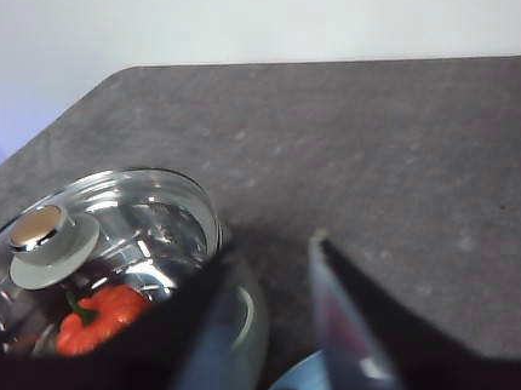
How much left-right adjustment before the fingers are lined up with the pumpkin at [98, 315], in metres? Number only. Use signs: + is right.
-0.140
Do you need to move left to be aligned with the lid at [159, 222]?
Yep.
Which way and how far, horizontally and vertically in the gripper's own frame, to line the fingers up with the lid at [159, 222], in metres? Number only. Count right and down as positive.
(-0.110, 0.179)
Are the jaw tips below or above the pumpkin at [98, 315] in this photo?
Above.
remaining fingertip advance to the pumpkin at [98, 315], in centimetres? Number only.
24.0
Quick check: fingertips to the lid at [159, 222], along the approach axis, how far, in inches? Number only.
13.2
